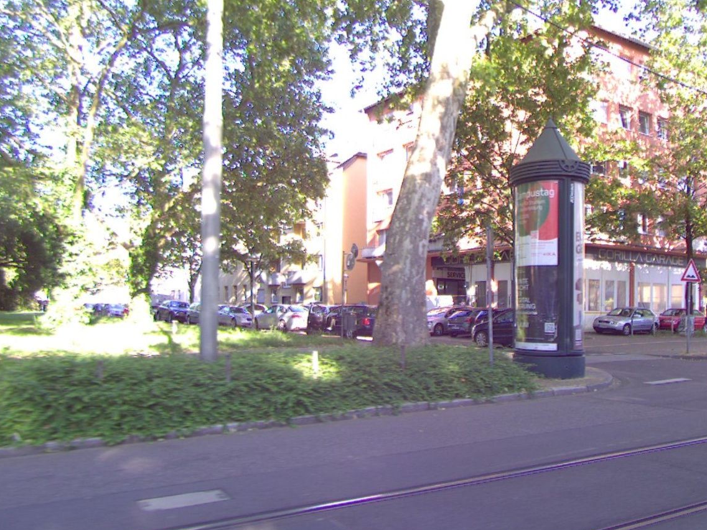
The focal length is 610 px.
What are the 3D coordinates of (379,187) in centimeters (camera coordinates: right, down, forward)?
(201, -561, 4655)

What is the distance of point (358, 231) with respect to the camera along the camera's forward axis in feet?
179

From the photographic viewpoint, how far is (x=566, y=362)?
12358 mm

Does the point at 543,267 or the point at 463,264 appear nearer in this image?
the point at 543,267

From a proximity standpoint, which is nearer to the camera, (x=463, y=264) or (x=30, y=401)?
(x=30, y=401)

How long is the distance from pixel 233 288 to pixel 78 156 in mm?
41326

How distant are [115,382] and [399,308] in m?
5.74

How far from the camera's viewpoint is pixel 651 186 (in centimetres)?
3070

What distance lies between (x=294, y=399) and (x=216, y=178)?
12.4ft

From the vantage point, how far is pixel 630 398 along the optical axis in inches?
384

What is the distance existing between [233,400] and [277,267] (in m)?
51.7

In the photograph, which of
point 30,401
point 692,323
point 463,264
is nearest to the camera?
point 30,401

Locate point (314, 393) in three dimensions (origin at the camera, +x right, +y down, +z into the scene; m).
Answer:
(-0.56, 1.80, 8.89)

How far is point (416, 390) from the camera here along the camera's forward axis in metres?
9.67

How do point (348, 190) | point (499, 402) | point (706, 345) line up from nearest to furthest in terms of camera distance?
point (499, 402)
point (706, 345)
point (348, 190)

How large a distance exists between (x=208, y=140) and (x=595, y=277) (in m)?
28.3

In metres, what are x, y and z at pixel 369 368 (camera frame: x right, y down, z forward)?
(0.27, 1.60, 9.76)

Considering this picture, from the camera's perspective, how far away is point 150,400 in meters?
7.76

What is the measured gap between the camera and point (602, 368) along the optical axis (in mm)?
13457

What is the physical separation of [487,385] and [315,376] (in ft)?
10.4

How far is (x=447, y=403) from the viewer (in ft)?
30.8

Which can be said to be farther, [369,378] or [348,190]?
[348,190]

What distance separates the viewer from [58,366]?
309 inches
